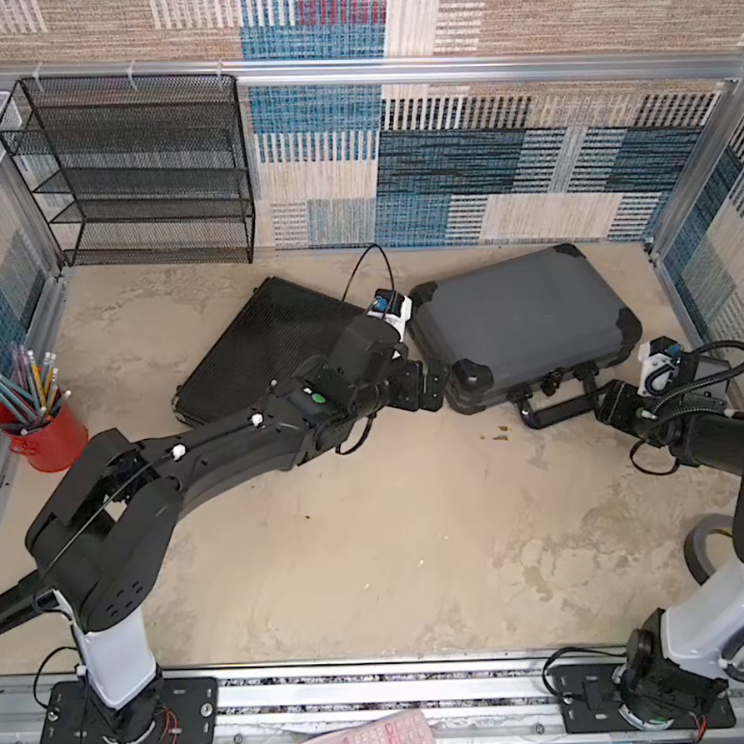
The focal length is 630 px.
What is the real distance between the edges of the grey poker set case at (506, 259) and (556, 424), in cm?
28.4
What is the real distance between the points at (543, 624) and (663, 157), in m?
0.803
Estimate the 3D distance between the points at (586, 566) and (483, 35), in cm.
77.0
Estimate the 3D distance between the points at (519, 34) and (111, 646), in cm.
93.2
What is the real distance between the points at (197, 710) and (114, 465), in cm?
42.9
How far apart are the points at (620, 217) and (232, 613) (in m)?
0.988
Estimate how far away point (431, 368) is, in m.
0.785
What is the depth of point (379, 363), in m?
0.684
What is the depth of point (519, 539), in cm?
88.2
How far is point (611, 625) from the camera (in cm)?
80.9
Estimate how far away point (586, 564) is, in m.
0.858
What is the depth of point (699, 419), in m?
0.706
